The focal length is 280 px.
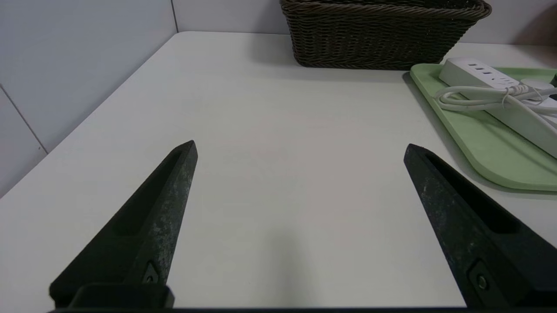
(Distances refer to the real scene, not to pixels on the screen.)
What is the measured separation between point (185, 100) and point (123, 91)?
0.306 ft

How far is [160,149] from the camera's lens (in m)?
0.289

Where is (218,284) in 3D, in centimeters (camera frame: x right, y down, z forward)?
(-3.9, 8.3, 18.5)

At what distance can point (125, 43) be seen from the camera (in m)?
0.409

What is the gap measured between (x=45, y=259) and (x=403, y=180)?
0.293 meters

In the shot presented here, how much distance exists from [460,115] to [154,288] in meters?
0.386

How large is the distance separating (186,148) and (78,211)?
179 millimetres

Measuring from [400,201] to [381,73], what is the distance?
26.6 centimetres

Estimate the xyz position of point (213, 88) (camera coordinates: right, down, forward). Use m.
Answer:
(-0.091, -0.097, 0.392)

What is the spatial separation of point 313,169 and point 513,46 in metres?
0.561

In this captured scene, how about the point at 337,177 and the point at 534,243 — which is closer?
the point at 534,243

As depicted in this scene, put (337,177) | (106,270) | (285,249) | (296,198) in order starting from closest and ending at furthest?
(106,270) < (285,249) < (296,198) < (337,177)

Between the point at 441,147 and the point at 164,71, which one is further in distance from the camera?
the point at 164,71

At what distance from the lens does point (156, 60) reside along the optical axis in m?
0.466

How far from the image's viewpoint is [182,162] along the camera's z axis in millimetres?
103

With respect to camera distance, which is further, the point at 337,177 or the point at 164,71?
the point at 164,71

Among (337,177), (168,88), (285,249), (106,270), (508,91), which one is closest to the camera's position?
(106,270)

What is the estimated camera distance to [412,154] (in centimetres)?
11.6

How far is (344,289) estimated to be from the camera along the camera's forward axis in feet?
0.600

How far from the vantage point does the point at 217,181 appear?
25.5 centimetres

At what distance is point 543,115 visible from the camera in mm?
290

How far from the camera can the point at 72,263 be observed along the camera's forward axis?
0.066 meters

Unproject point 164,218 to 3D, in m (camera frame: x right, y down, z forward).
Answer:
(-0.035, 0.018, 0.085)
